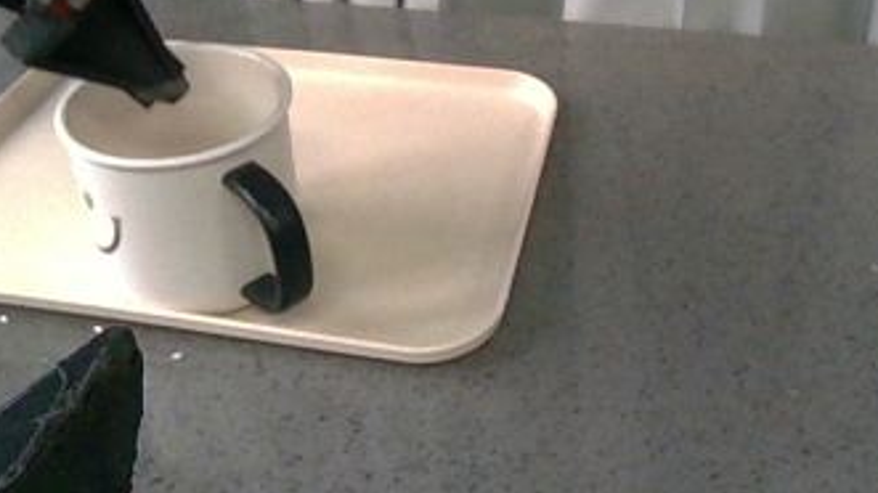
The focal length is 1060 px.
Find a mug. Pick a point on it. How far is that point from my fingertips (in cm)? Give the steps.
Where the fingertips would meet: at (577, 363), depth ≈ 10.0 cm
Mug: at (184, 181), depth ≈ 40.4 cm
Forward = object depth - fingertip depth = 40.4 - 10.0 = 30.4 cm
Right of the fingertips ≈ -12.6 cm
Down from the fingertips ≈ -0.1 cm
Straight-line distance = sqrt(forward^2 + right^2 + down^2) = sqrt(30.4^2 + (-12.6)^2 + (-0.1)^2) = 32.9 cm
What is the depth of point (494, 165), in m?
0.55
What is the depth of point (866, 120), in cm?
58.7
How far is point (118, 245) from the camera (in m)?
0.43
